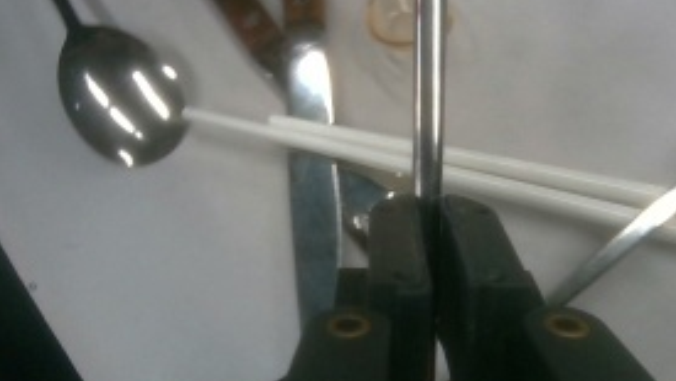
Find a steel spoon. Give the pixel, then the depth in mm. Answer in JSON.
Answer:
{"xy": [121, 94], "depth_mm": 183}

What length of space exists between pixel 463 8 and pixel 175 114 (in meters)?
0.103

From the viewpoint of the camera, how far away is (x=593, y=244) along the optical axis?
0.146 metres

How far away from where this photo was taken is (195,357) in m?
0.159

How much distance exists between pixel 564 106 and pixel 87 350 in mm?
164

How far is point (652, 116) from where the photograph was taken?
154mm

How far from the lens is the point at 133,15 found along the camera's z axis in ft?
0.676

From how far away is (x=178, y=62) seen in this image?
0.195m

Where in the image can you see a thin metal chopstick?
(428, 40)

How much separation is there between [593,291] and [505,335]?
0.092 m

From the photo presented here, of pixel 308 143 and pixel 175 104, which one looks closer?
pixel 308 143

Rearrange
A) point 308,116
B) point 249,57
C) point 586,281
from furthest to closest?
1. point 249,57
2. point 308,116
3. point 586,281

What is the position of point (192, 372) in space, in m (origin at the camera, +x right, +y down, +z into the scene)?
(-0.042, 0.053, 0.158)

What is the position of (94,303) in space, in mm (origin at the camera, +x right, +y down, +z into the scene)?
(-75, 35, 171)

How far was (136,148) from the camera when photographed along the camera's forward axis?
7.18 inches

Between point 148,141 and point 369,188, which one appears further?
point 148,141

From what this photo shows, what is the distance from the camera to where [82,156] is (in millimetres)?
190

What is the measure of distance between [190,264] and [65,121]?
74mm

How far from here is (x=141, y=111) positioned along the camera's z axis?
183mm
